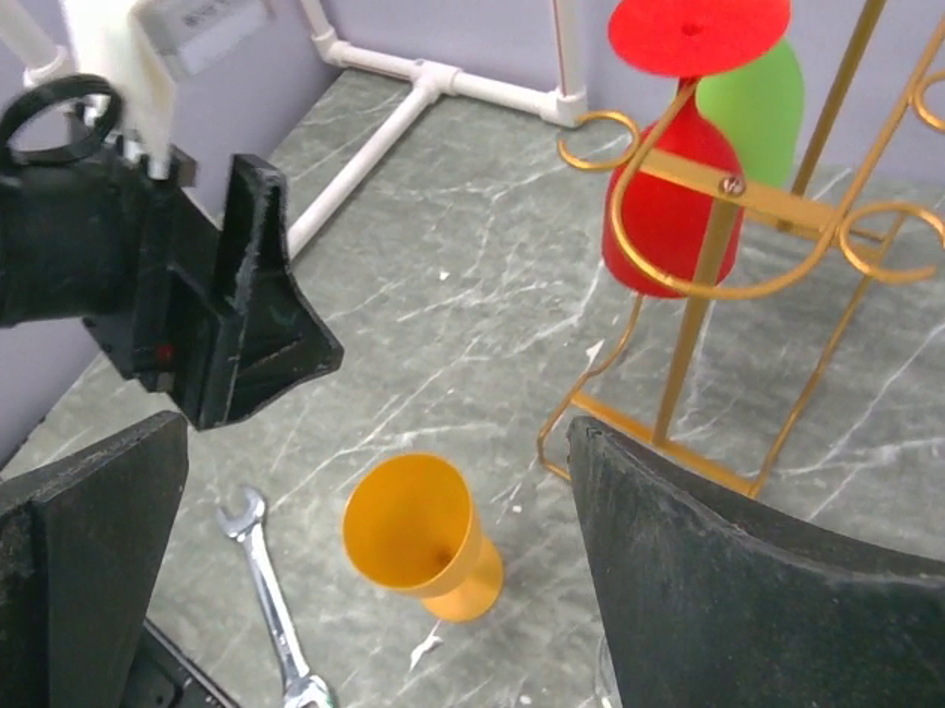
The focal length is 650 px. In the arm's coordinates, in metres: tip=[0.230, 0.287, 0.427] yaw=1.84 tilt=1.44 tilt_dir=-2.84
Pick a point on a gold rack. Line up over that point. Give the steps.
Gold rack: pixel (786, 212)
Spot straight below the gripper: (554, 653)
Error right in the image ~ 0.133 m
Error up in the image ~ 0.109 m
Image right, in the arm's axes = (cos(yaw), sin(yaw)) = (cos(1.84), sin(1.84)) = (-0.266, 0.964)
Image up, in the arm's axes = (-sin(yaw), cos(yaw)) = (-0.964, -0.266)
Move = error right * image right + error up * image up = 0.133 * (-0.266, 0.964) + 0.109 * (-0.964, -0.266) = (-0.140, 0.099) m
Goal = tip + move = (0.230, 0.287) + (-0.140, 0.099) = (0.090, 0.386) m
Length of the move = sqrt((-0.140)**2 + 0.099**2) = 0.171 m
Lined up before moving (within 0.02 m)? 0.171 >= 0.02, so no
